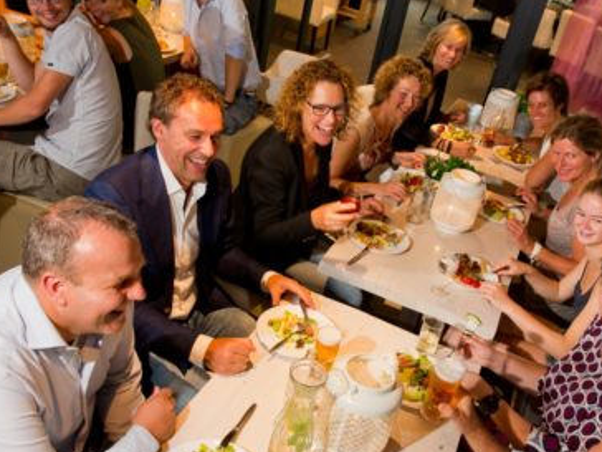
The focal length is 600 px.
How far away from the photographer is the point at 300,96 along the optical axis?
7.99 feet

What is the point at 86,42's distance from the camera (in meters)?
2.70

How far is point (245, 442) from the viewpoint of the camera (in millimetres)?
1419

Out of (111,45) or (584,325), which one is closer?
(584,325)

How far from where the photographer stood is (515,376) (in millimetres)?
2030

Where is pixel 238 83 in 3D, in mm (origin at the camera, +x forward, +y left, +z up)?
(4103, 412, 959)

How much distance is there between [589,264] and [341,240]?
3.33 feet

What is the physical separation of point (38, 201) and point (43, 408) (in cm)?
162

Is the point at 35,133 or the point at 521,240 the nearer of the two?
the point at 521,240

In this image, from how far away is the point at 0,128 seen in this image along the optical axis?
3.09 meters

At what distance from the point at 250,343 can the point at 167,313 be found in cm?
51

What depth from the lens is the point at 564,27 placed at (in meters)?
4.72

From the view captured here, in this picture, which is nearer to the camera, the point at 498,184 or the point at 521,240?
the point at 521,240

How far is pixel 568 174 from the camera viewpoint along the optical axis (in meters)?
2.77

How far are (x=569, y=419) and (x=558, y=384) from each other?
15 cm

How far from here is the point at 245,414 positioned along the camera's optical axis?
1484mm

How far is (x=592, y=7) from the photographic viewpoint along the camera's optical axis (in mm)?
4476

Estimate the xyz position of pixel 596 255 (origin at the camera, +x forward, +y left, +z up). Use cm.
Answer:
(229, -117, -12)

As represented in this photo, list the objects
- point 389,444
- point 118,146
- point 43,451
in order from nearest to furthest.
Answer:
point 43,451 < point 389,444 < point 118,146

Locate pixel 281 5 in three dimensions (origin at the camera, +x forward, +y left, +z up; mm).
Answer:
(6909, 205, 2502)

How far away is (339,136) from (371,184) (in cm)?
29

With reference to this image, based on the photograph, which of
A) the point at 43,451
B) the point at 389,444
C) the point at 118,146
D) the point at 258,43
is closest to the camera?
the point at 43,451

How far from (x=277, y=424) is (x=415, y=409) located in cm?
43
